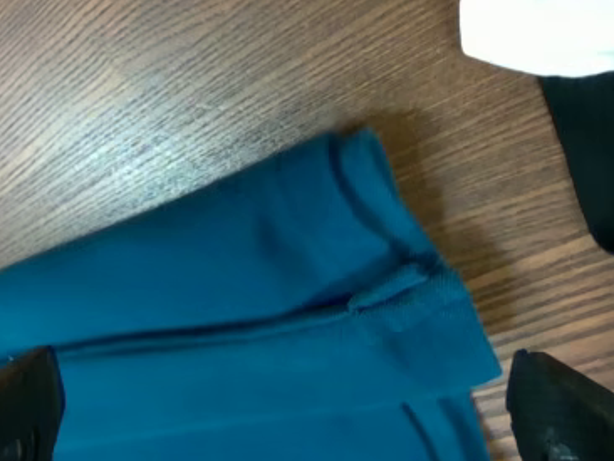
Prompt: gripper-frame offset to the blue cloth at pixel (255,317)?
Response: left 17 millimetres, down 68 millimetres and forward 100 millimetres

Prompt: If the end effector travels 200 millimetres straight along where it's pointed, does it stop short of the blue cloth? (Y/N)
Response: N

